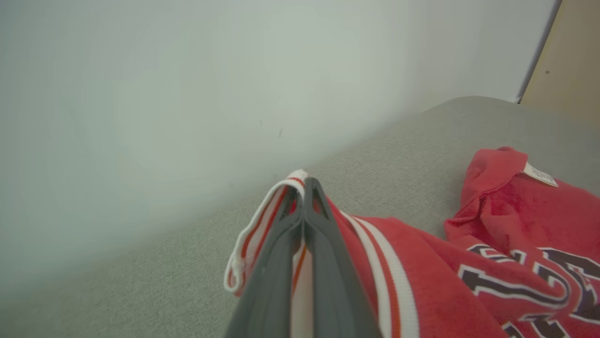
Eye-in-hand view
> Work out which of the spot at pixel column 468, row 151 and the spot at pixel column 531, row 68 is closer to the camera.
spot at pixel column 468, row 151
> If you measured straight from the spot at pixel column 404, row 95 to the spot at pixel column 232, row 58 with a ruler, what would you get (centimeters)? Leave out the unit.
44.0
> Of the two, the spot at pixel column 110, row 276 and the spot at pixel column 404, row 95, which is closest to the camera?
spot at pixel column 110, row 276
> Which one is more in the foreground, the spot at pixel column 440, row 42 or the spot at pixel column 232, row 58?
spot at pixel column 232, row 58
